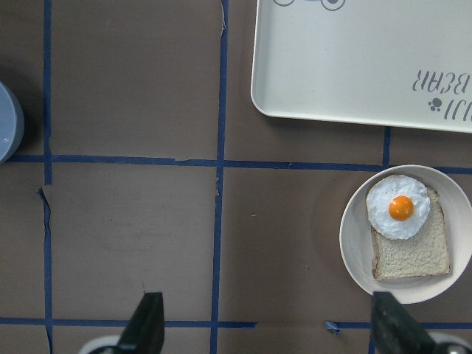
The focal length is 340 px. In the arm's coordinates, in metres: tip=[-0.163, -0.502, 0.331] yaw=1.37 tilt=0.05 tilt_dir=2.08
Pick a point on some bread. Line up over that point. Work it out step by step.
Bread: at (418, 256)
Spot straight below the gripper: (237, 201)
Offset right in the picture: about 0.262 m
Offset up in the picture: about -0.081 m
Picture right, in the arm's axes = (cos(yaw), sin(yaw)) = (cos(1.37), sin(1.37)) = (0.199, 0.980)
Picture up, in the arm's axes = (-sin(yaw), cos(yaw)) = (-0.980, 0.199)
Move = offset right * picture right + offset up * picture up = 0.262 * (0.199, 0.980) + (-0.081) * (-0.980, 0.199) = (0.132, 0.241) m
Target = tip + move = (-0.163, -0.502) + (0.132, 0.241) = (-0.031, -0.261) m
Distance to move = sqrt(0.132^2 + 0.241^2) = 0.275 m
Lined up before the move (within 0.02 m)? 0.275 >= 0.02, so no
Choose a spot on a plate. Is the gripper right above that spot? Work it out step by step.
Plate: at (415, 289)
Spot straight below the gripper: (237, 201)
Offset right in the picture: about 0.260 m
Offset up in the picture: about -0.132 m
Picture right, in the arm's axes = (cos(yaw), sin(yaw)) = (cos(1.37), sin(1.37)) = (0.199, 0.980)
Picture up, in the arm's axes = (-sin(yaw), cos(yaw)) = (-0.980, 0.199)
Move = offset right * picture right + offset up * picture up = 0.260 * (0.199, 0.980) + (-0.132) * (-0.980, 0.199) = (0.181, 0.229) m
Target = tip + move = (-0.163, -0.502) + (0.181, 0.229) = (0.018, -0.273) m
Distance to move = sqrt(0.181^2 + 0.229^2) = 0.292 m
Lined up (within 0.02 m)? 0.292 >= 0.02, so no
